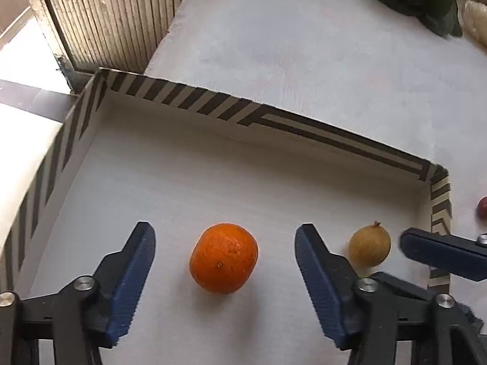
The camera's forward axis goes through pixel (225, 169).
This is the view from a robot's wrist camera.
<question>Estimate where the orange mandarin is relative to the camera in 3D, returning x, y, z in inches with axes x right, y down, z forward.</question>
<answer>(0.0, 1.7, 4.4)</answer>
